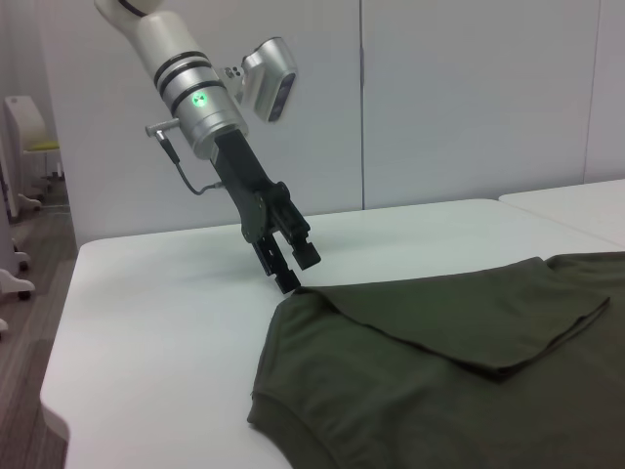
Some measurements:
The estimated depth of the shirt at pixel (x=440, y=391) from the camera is 0.384 m.
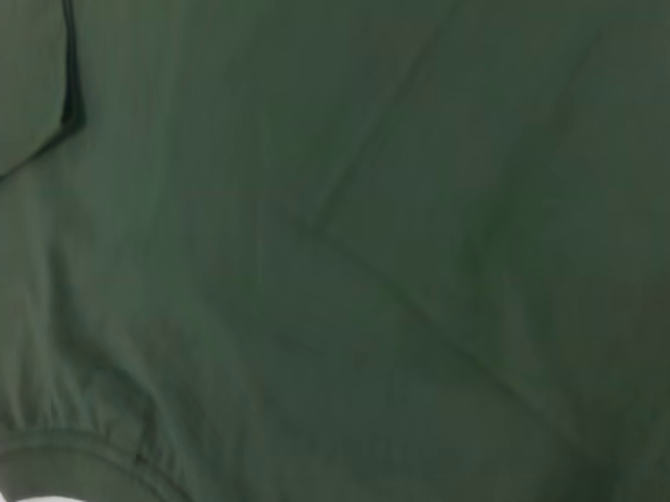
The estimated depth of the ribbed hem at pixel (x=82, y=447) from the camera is 0.331 m.
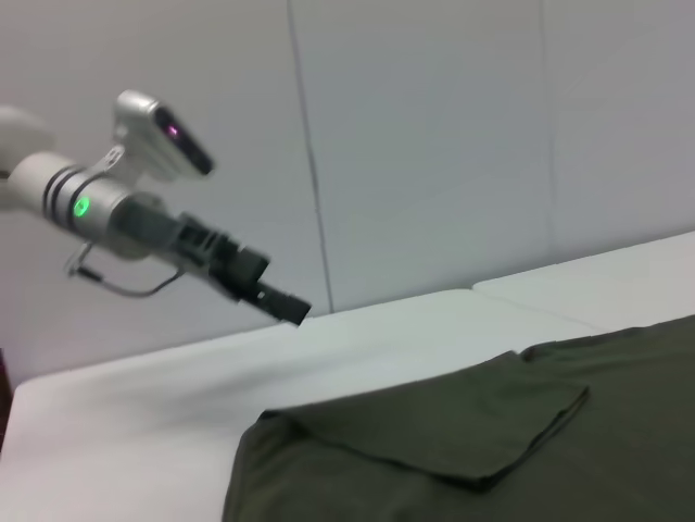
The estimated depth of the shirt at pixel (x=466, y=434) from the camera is 0.493 m.
